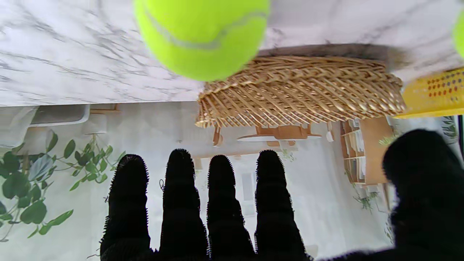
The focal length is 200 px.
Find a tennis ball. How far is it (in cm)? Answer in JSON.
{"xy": [203, 33], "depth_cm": 8.0}
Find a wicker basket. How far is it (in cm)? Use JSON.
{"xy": [290, 90], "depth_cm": 21.7}
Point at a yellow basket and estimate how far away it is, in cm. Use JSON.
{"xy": [434, 94], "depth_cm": 33.8}
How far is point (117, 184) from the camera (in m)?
0.102
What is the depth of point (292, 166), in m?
0.792
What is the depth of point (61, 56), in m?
0.203
